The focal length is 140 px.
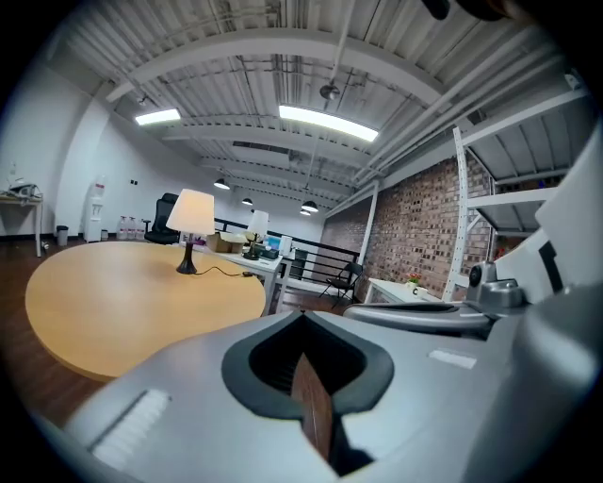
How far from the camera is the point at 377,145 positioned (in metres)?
2.165

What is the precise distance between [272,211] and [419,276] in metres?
4.814

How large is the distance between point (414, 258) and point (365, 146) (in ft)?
7.230

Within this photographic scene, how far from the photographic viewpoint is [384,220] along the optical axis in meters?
2.386

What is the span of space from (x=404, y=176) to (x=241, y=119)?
3227 mm

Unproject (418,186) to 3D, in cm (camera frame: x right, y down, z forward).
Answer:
(169.0, -78.3, 161.9)

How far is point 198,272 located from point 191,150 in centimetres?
540.0

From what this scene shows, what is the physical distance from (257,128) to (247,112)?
41.8 centimetres

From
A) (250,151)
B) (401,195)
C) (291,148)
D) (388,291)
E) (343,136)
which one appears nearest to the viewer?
(388,291)

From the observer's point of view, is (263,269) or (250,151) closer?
(263,269)

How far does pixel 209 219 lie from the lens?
549 millimetres

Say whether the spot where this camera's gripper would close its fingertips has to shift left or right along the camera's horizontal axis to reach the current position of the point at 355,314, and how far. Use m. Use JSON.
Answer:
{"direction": "right", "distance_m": 0.036}

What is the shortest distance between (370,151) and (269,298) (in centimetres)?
312.4

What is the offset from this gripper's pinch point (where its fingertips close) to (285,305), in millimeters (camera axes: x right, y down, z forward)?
(-225, 894, 1876)

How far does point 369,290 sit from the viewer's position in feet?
4.818

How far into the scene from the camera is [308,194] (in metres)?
5.096

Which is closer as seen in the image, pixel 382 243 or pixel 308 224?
pixel 382 243

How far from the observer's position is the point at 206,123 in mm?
2294

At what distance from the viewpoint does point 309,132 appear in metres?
2.373

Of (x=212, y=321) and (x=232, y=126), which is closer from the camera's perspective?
(x=212, y=321)

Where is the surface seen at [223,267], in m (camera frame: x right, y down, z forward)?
(-0.453, 0.156, 0.772)

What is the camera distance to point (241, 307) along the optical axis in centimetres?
44.4

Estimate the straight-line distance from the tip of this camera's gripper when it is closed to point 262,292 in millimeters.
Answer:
549

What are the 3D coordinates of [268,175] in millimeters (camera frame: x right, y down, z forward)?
(-1025, -2105, 4309)

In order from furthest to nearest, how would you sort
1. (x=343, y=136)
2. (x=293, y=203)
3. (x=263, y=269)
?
(x=293, y=203) > (x=343, y=136) > (x=263, y=269)

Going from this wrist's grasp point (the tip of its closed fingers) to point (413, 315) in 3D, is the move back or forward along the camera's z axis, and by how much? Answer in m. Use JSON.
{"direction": "back", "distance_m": 0.034}

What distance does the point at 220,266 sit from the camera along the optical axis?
764 millimetres
